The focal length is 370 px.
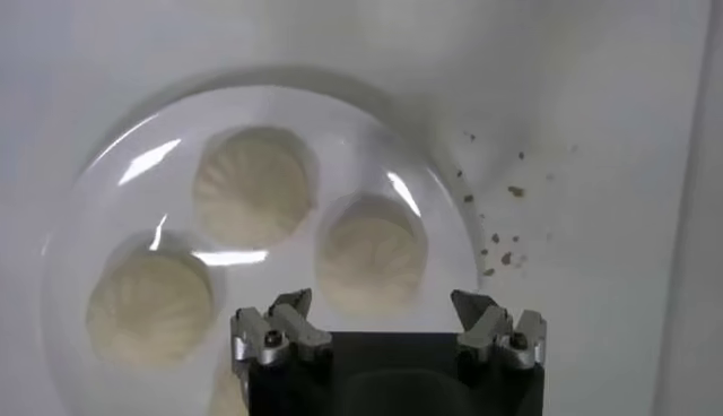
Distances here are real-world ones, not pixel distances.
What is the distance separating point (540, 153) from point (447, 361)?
222 mm

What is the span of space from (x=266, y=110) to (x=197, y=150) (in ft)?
0.19

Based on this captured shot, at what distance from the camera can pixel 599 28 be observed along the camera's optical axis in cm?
30.3

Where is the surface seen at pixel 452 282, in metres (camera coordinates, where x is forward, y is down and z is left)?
(0.291, 0.057, -0.068)

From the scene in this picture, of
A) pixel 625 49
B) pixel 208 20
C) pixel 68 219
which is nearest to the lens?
pixel 68 219

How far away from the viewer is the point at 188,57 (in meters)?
0.28

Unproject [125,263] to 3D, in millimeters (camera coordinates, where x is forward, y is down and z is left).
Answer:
(261, 38, 170)

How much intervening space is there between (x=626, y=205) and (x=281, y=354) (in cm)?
31.5

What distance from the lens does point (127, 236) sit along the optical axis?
10.56 inches

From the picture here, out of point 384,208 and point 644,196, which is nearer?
point 384,208

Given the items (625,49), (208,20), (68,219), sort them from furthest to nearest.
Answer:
1. (625,49)
2. (208,20)
3. (68,219)

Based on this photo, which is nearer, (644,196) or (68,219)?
(68,219)

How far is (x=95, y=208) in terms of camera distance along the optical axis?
10.13 inches

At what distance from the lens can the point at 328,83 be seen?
28.7 centimetres

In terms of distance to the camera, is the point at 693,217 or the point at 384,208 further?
the point at 693,217

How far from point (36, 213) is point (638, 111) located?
1.592 feet

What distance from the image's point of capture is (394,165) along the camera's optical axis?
0.28 metres

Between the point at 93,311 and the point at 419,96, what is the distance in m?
0.28

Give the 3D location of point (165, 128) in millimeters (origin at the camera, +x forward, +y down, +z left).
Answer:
(256, -57, 139)

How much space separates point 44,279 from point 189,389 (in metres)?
0.13

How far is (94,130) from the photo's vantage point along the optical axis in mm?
274

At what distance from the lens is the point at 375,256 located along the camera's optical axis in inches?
11.50

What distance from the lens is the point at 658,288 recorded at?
0.32 meters
